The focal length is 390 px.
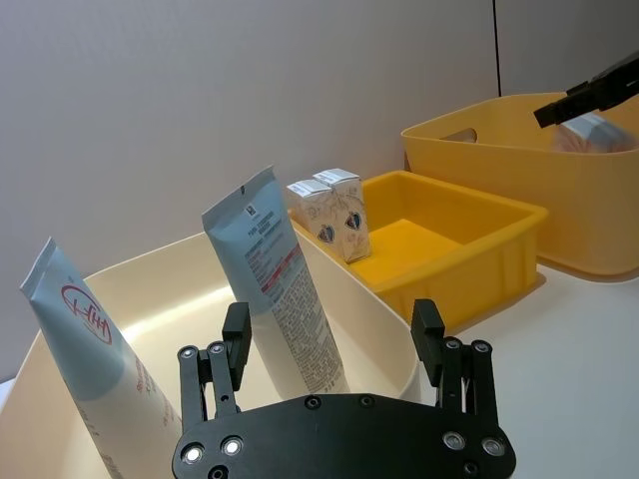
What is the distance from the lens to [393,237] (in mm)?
506

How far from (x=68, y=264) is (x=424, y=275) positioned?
8.97 inches

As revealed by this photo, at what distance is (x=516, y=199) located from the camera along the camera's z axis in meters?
0.369

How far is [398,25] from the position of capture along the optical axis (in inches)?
19.05

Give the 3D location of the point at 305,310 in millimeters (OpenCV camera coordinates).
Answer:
(-8, 43, 243)

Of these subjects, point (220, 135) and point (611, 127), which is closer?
point (611, 127)

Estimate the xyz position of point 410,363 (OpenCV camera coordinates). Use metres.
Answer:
(0.055, 0.073, 0.232)

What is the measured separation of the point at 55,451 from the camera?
0.291 metres

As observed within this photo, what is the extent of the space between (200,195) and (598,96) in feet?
1.288

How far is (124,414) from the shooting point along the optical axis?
7.73 inches

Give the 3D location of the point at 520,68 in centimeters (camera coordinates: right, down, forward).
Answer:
(29.6, -25.4, 57.1)

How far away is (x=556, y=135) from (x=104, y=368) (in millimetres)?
463

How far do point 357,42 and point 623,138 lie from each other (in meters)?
0.297

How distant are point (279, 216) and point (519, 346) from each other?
0.210 meters

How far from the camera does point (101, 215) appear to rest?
423mm

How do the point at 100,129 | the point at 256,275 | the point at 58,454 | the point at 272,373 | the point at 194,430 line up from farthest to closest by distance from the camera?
the point at 100,129 → the point at 58,454 → the point at 272,373 → the point at 256,275 → the point at 194,430

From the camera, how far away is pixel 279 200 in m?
0.245

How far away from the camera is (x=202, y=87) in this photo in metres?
0.424

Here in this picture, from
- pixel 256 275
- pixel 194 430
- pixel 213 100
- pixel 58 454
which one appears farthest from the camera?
pixel 213 100

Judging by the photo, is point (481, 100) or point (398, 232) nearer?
point (398, 232)

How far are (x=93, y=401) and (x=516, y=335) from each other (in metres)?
0.291

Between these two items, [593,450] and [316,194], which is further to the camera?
[316,194]

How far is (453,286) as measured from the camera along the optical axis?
0.309 meters
